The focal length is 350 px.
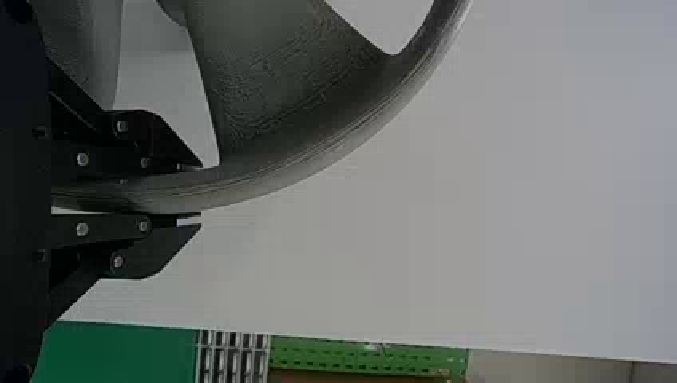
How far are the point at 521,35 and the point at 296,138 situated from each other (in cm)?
31.5

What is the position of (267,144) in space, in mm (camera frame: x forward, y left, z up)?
(135, 28, 20)

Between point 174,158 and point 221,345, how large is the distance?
1.09 meters

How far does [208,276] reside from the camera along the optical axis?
1.082 ft

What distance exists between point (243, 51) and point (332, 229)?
22.0 cm

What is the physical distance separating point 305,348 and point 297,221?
1.09m

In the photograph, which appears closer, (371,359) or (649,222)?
(649,222)

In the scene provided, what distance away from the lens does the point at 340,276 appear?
1.124 feet

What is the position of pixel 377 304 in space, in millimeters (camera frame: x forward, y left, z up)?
(349, -38, -111)

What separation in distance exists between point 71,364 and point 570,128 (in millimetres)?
650

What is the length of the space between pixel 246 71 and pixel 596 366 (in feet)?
6.32

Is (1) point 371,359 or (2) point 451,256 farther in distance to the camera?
(1) point 371,359

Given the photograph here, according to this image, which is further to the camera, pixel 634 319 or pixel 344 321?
pixel 634 319

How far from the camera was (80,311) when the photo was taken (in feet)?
1.05

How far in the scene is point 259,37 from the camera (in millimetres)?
141

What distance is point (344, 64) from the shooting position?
145 mm

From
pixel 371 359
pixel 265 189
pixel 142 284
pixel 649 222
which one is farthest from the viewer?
pixel 371 359

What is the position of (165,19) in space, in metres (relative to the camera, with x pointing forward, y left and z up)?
(0.304, 0.156, 0.156)

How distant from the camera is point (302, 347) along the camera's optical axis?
1.27m

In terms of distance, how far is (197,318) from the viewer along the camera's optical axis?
332 millimetres

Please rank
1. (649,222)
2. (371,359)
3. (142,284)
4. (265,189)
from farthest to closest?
(371,359) → (649,222) → (142,284) → (265,189)

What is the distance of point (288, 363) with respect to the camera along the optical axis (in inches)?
49.81

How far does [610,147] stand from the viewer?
1.176 ft
